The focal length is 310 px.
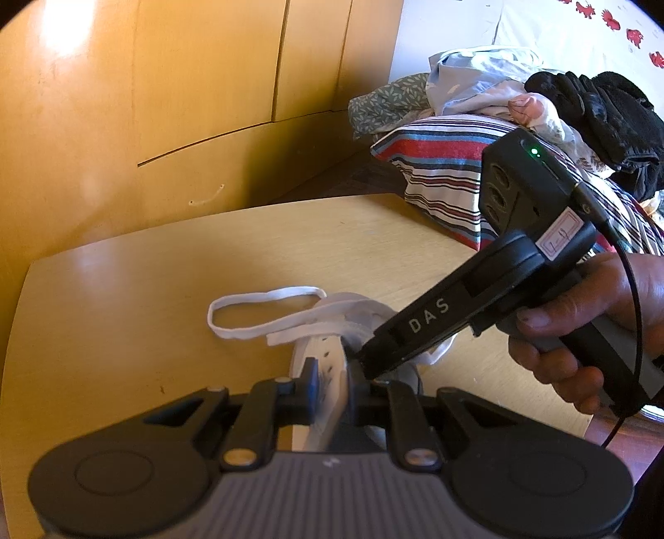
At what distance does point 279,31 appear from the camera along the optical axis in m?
0.543

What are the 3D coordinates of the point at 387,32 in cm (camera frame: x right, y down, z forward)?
(29.0, -134.2, 116.7)

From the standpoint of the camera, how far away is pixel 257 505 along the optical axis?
0.047 metres

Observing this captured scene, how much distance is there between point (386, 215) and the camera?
526mm

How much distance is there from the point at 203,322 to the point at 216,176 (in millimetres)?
458

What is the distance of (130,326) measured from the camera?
259 millimetres

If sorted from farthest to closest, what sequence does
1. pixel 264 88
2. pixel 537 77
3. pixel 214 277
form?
pixel 264 88
pixel 537 77
pixel 214 277

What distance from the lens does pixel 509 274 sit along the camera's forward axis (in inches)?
4.23

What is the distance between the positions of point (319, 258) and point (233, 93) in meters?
0.449

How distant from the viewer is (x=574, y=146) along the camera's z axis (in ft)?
1.167

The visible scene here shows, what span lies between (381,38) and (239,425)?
1673mm

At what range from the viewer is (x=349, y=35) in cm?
84.8

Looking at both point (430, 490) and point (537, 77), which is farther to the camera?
point (537, 77)

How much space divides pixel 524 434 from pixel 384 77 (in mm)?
1825

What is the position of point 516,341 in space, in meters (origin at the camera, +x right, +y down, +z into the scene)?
(0.104, 0.028, 0.152)

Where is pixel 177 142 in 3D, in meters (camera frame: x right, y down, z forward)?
(-0.281, -0.274, 0.469)

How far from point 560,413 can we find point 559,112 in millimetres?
495

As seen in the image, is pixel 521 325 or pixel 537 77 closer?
pixel 521 325

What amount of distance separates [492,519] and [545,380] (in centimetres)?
14.0

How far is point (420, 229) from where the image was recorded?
0.511 m

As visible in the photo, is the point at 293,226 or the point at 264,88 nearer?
the point at 293,226

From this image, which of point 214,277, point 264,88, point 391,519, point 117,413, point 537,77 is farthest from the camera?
point 264,88

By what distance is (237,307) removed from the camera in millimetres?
306
